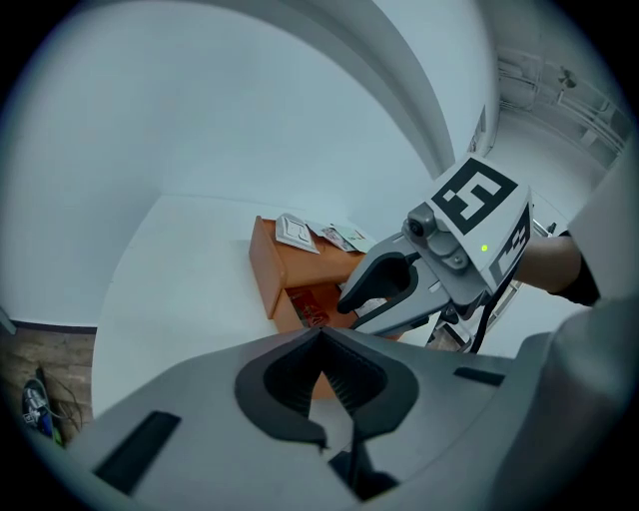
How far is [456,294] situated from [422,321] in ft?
0.129

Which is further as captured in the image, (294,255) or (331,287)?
(331,287)

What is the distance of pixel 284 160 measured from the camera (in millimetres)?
463

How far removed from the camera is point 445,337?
1653 millimetres

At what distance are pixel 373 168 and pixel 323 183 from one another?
0.311 metres

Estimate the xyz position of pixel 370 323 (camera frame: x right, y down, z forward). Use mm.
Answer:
(47, 64, 128)

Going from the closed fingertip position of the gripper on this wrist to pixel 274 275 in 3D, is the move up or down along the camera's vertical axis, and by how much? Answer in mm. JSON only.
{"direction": "up", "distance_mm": 29}

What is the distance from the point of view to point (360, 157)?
611 millimetres

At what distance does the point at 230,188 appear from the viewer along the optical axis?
423 millimetres

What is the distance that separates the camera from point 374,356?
62mm

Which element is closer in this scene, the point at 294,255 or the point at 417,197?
the point at 294,255

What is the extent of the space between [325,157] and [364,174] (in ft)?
0.846

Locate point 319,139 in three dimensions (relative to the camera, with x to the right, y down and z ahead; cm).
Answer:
(0.1, -42.7, 47.3)

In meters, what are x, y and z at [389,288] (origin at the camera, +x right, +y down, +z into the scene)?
(0.088, 0.043, 0.177)

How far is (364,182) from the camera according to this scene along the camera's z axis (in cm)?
72.7

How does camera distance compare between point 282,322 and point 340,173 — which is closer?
point 282,322

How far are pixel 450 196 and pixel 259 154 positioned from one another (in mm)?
511

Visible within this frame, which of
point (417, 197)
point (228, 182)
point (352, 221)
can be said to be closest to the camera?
point (228, 182)

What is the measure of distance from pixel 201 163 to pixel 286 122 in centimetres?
28.7

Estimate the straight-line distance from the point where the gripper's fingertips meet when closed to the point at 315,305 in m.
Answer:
0.118

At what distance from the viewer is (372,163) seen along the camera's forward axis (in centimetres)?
67.0

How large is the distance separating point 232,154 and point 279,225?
35.2 cm

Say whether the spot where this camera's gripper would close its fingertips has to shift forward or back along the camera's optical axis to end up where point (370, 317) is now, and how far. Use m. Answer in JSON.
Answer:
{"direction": "forward", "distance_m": 0.021}

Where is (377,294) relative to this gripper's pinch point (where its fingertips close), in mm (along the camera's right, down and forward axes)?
(64, -4, 67)

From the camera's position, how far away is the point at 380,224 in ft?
3.517

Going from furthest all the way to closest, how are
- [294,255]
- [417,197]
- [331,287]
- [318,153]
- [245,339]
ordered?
[417,197] > [318,153] > [331,287] > [294,255] > [245,339]

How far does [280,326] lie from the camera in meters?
0.176
